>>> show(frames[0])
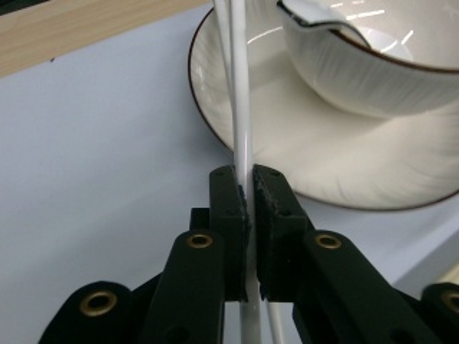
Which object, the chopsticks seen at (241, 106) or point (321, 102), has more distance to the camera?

point (321, 102)

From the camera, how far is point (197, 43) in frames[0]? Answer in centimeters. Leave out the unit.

18.7

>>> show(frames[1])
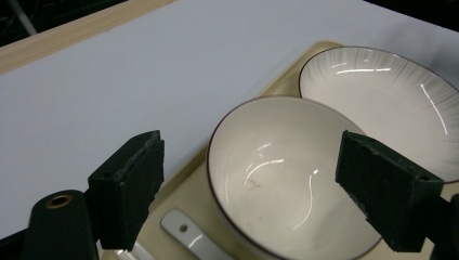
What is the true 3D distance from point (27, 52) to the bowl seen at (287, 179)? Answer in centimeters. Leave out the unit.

38.4

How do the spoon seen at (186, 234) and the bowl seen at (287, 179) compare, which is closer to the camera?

spoon

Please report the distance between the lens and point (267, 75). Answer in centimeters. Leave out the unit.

30.7

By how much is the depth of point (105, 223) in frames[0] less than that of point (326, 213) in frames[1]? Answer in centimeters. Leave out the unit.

3.2

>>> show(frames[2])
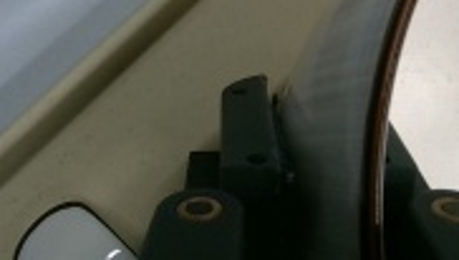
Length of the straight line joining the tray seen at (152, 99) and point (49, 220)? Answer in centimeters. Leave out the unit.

3.3

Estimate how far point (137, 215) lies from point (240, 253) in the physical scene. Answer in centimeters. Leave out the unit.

6.3

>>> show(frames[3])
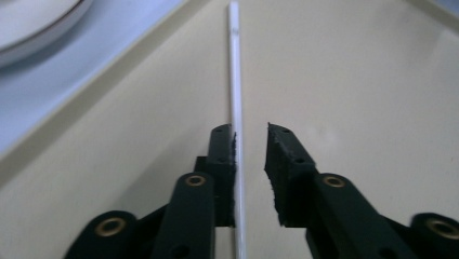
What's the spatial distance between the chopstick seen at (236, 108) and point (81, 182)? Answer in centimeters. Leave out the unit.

10.2

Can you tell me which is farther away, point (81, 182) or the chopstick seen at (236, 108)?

chopstick seen at (236, 108)

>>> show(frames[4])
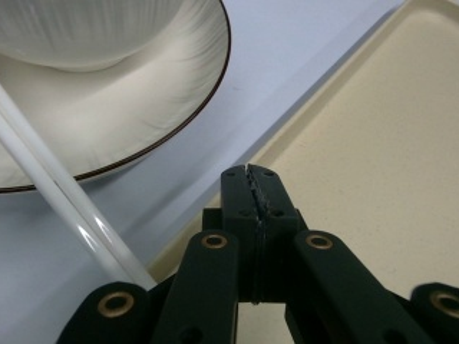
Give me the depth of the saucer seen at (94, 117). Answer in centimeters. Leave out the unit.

14.9

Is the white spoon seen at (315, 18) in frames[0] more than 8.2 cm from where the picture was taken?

yes

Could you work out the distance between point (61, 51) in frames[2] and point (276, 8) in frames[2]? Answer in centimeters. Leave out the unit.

5.2

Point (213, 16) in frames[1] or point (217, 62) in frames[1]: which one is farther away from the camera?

point (213, 16) in frames[1]

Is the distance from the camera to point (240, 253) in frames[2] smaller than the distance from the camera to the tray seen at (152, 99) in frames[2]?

yes

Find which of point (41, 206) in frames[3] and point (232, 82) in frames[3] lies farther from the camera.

point (232, 82) in frames[3]

